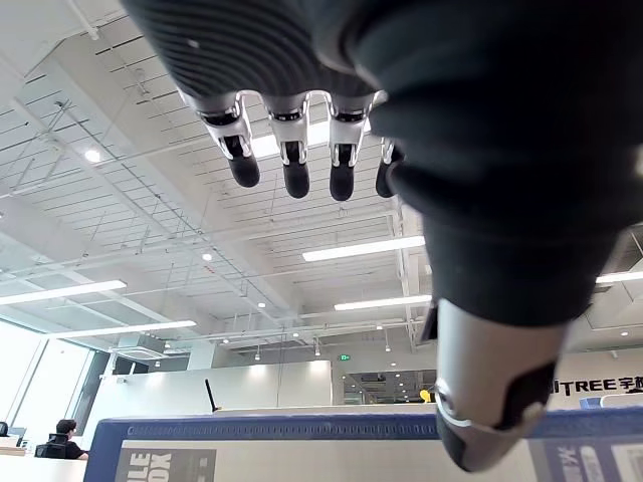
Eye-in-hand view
Question: Tell me the distance from the camera to pixel [548, 305]. I need it in centimetres. Answer in a sentence.
Answer: The range from the camera to pixel [548, 305] is 5 centimeters.

Question: Depth check: is pixel [549, 420] in front of pixel [523, 334] from the camera's point of view?
Answer: Nope

Question: Determine the distance from pixel [523, 334] to pixel [333, 119]. I need it in centimetres. Answer in a sentence.
Answer: Pixel [333, 119] lies at a distance from pixel [523, 334] of about 11 centimeters.

Question: How far into the scene is pixel [428, 151], counting from the camera? I need it in centimetres. Answer in a sentence.
Answer: In camera coordinates, pixel [428, 151] has a depth of 5 centimeters.

Question: What distance is pixel [333, 119] from the camera at? I need it in centimetres. Answer in a sentence.
Answer: Along the camera's viewing axis, pixel [333, 119] is 13 centimeters out.

